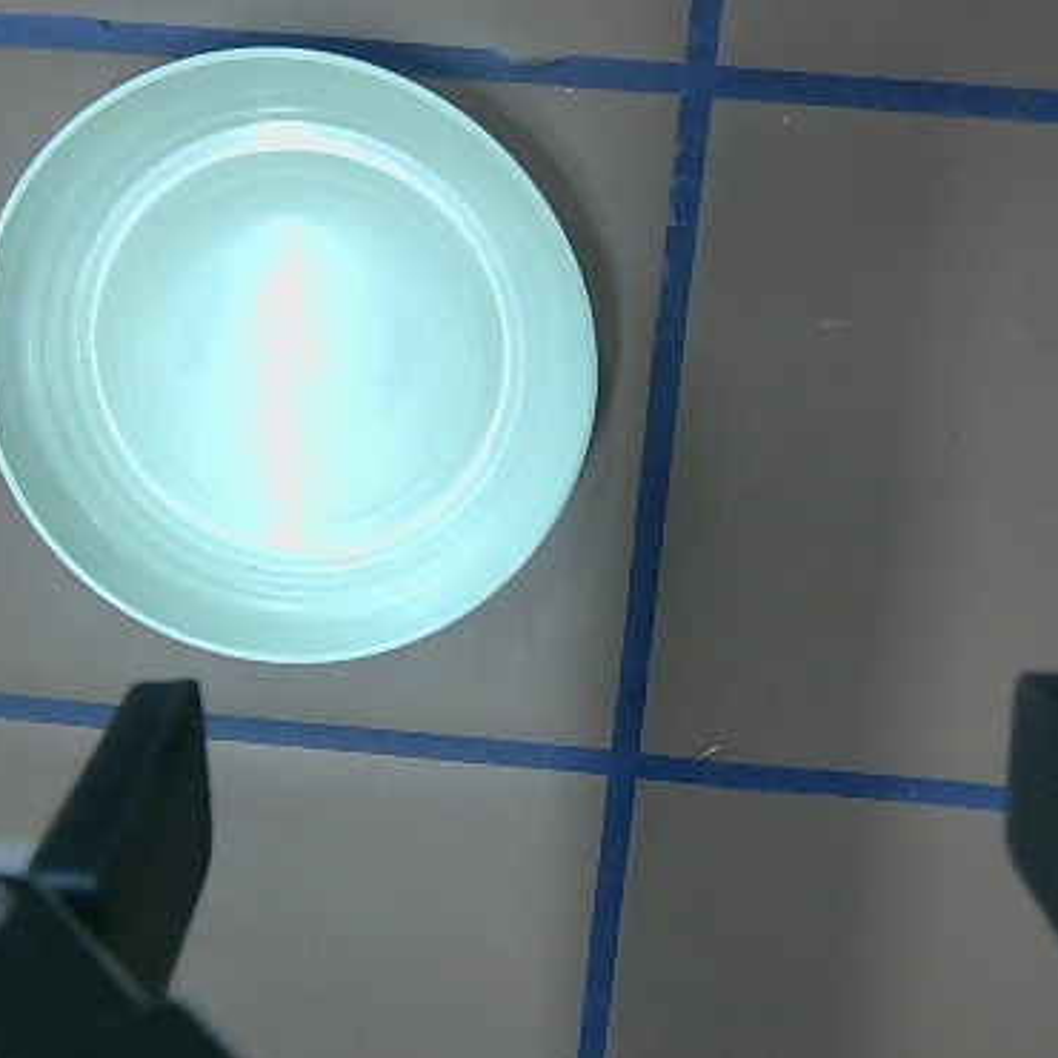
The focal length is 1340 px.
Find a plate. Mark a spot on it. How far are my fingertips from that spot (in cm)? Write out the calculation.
Where the fingertips would meet: at (605, 706), depth ≈ 15.9 cm
Plate: at (287, 321), depth ≈ 43.8 cm
Forward = object depth - fingertip depth = 43.8 - 15.9 = 27.9 cm
Right of the fingertips ≈ -8.4 cm
Down from the fingertips ≈ -5.8 cm
Total distance = sqrt(forward^2 + right^2 + down^2) = sqrt(27.9^2 + (-8.4)^2 + (-5.8)^2) = 29.7 cm
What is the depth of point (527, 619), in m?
0.464
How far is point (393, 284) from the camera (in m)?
0.433
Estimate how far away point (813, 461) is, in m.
0.445
